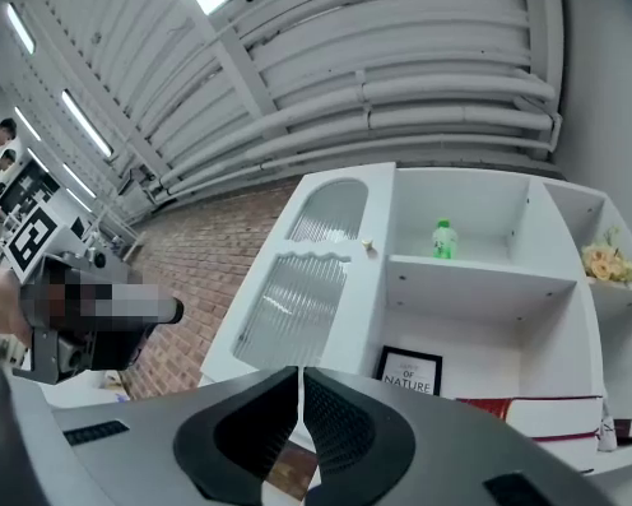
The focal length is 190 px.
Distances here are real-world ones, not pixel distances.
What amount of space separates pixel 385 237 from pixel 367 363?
0.233 m

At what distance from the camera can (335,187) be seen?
549 millimetres

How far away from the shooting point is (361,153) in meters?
1.173

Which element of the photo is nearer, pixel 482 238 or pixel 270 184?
pixel 482 238

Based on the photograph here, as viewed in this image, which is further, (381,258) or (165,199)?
(165,199)

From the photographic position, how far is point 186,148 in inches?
74.69

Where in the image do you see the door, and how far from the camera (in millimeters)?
(310, 282), 371 millimeters

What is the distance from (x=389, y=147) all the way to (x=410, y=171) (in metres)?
0.709

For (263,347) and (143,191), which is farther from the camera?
(143,191)

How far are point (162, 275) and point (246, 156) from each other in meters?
1.150

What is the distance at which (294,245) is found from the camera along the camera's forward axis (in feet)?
1.450

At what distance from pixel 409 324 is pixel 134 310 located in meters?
0.558

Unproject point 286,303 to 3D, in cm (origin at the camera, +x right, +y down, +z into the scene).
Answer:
(-5.8, 9.8, 35.9)

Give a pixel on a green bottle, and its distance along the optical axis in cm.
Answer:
[445, 238], 42.1 cm

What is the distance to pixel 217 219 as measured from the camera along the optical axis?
4.740 feet

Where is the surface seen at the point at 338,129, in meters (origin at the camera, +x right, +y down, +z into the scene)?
(0.133, -0.718, 1.029)

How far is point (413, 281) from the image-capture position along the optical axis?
14.74 inches

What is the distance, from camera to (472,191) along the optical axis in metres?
0.467

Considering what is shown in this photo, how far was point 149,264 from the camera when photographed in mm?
1512
